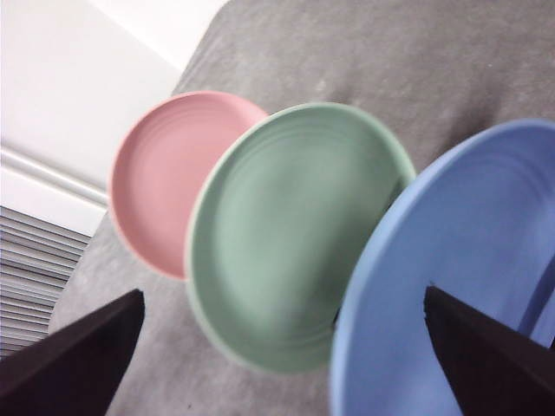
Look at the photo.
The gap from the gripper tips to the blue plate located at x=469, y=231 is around 11.6 cm.
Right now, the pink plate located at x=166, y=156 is 32.1 cm from the gripper tips.
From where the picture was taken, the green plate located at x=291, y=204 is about 29.3 cm away.
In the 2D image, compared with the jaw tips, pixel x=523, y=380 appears lower.
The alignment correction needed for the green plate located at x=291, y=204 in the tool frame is 0.5 cm right and 3.2 cm down.
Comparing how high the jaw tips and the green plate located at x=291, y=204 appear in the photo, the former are lower.
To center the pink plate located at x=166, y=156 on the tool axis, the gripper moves 12.3 cm left and 2.6 cm down.
